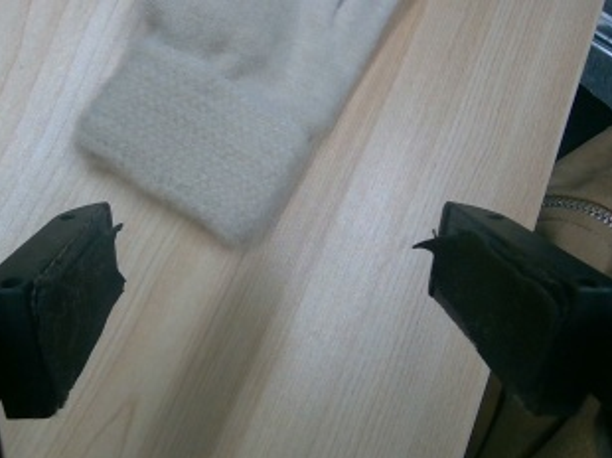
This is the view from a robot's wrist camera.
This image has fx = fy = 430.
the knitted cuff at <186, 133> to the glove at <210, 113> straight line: 1.2 cm.
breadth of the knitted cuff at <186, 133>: 5.1 cm.
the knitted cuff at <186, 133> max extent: 7.7 cm.
